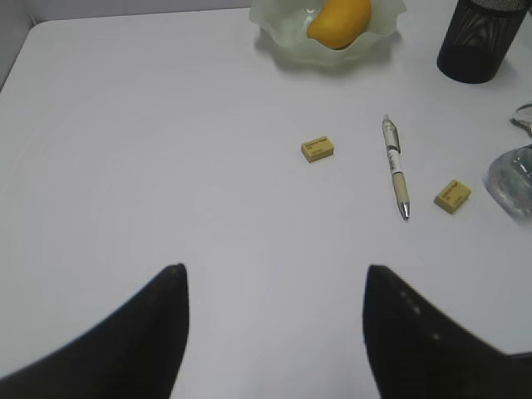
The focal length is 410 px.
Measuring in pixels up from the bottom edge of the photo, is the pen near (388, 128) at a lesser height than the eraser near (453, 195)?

No

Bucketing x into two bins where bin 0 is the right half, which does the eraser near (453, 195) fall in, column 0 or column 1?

Column 0

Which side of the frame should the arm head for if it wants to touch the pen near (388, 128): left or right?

Right

